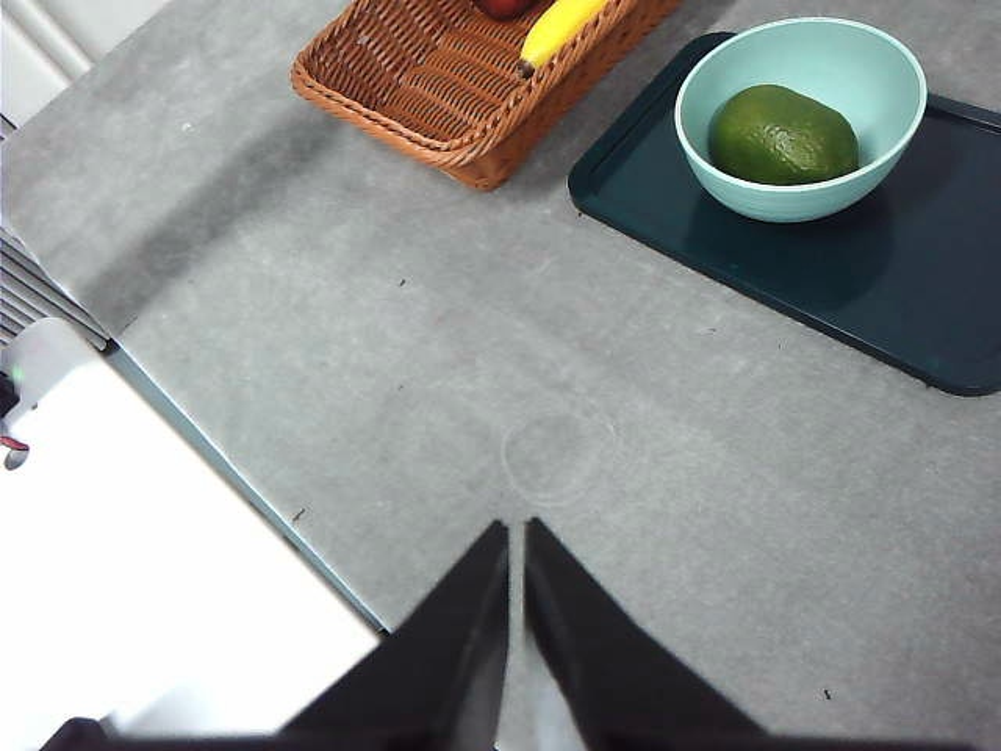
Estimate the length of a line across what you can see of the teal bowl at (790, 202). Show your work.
Actual span ~ 12.0 cm
Edges: (693, 170), (915, 59)
Span in pixels = sqrt((915 - 693)**2 + (170 - 59)**2) = 248 px
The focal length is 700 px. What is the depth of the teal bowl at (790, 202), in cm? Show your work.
Distance = focal length * actual span / span in pixels = 700 * 12.0 / 248 = 33.9 cm
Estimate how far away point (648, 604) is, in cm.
32.5
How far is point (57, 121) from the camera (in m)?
0.695
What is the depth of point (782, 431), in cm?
34.5
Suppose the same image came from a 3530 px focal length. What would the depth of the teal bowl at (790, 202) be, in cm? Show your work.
Distance = focal length * actual span / span in pixels = 3530 * 12.0 / 248 = 170.8 cm
